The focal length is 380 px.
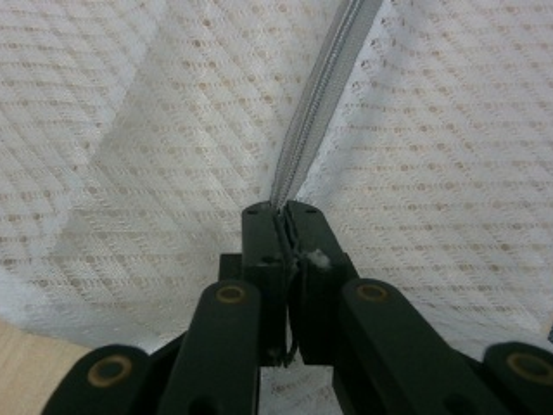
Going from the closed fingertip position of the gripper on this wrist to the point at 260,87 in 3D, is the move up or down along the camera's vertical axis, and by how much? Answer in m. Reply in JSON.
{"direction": "up", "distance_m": 0.047}

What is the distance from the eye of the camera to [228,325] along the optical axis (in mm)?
62

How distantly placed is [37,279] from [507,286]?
143mm

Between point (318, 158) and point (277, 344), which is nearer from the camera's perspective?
point (277, 344)

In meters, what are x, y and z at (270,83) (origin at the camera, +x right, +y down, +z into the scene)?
(-0.002, -0.040, 0.122)

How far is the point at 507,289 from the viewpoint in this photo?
0.12 metres

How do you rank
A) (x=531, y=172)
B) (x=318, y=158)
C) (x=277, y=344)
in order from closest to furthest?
(x=277, y=344) → (x=318, y=158) → (x=531, y=172)

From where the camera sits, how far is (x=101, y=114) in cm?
11.6

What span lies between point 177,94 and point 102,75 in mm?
25

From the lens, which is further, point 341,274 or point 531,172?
point 531,172

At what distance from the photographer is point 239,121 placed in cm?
12.1

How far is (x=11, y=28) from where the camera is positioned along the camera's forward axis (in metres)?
0.11

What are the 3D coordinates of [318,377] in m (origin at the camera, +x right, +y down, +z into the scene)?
(0.010, 0.043, 0.095)

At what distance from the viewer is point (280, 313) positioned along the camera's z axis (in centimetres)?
7.6

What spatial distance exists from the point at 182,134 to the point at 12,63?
0.06 meters

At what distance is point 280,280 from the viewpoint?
0.07 m

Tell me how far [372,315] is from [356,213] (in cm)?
5.9

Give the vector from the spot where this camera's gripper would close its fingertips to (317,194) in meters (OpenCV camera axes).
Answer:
(0.010, -0.011, -0.010)

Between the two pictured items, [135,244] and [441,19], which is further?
[441,19]

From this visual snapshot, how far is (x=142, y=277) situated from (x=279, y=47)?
0.285ft

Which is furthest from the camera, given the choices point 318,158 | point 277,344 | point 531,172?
point 531,172

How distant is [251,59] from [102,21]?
50mm

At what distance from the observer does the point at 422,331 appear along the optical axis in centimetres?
6.1

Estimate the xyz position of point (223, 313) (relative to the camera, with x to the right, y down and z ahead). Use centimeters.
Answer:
(-0.9, 1.9, 6.5)

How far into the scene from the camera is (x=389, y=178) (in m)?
0.12

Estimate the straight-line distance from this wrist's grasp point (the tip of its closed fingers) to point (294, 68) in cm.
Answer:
5.1

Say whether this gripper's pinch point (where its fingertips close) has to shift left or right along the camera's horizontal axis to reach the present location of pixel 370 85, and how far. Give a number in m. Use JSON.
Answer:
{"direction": "right", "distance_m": 0.028}
